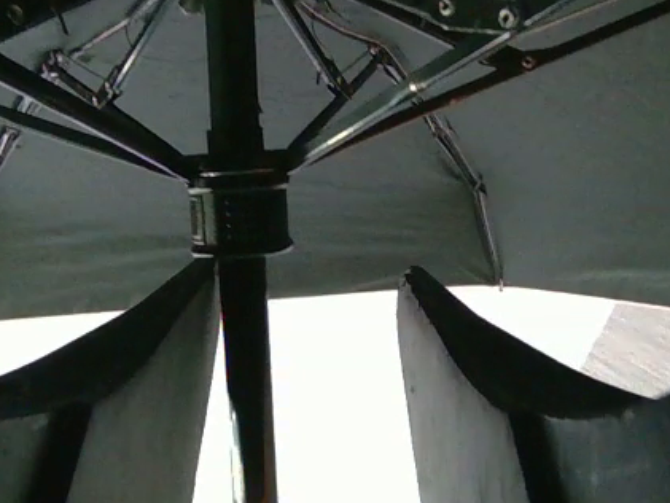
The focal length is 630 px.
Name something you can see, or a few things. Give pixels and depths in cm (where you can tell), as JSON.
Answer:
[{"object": "shaft", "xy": [239, 363]}, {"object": "runner", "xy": [239, 215], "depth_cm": 13.8}]

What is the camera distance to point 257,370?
0.146m

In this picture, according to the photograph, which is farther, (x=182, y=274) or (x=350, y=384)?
(x=350, y=384)

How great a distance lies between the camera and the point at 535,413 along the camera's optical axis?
6.5 centimetres

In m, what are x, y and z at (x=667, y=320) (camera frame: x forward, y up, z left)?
(0.611, -0.066, -0.319)

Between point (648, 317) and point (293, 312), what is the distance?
0.356 m

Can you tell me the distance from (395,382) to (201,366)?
23.01 inches

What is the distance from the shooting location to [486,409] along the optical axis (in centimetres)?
7.9

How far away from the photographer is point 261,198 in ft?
0.459

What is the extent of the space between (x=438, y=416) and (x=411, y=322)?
0.029m

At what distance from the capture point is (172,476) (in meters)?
0.114

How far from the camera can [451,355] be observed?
0.317 ft

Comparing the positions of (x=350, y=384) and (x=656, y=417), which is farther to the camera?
(x=350, y=384)

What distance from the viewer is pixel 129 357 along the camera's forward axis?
0.297ft

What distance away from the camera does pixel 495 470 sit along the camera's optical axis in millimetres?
76

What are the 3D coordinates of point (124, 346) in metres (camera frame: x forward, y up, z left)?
(0.094, -0.014, 0.032)

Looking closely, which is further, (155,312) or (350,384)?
(350,384)
